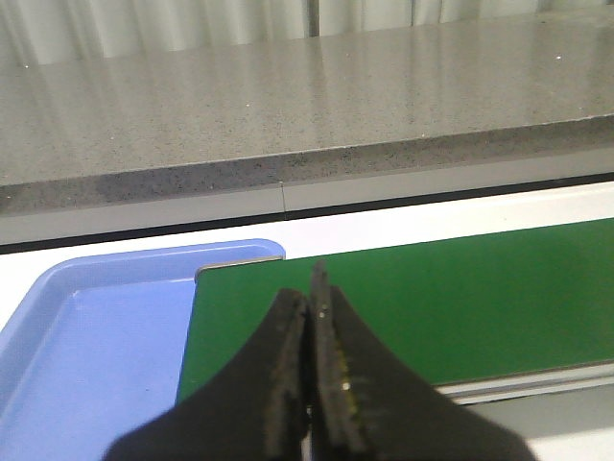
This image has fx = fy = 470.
Input: Locate the green conveyor belt and estimate the distance from the camera (cm). Format: JSON
Output: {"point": [480, 299], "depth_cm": 35.9}
Input: Along the viewing direction, how far away is the spot at [213, 192]? Use cm. Format: JSON
Output: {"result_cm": 58.6}
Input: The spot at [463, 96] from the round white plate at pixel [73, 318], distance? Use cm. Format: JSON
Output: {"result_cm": null}
Input: I'm checking: the spot at [25, 384] further than 21 centimeters from the camera? Format: JSON
Output: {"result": true}
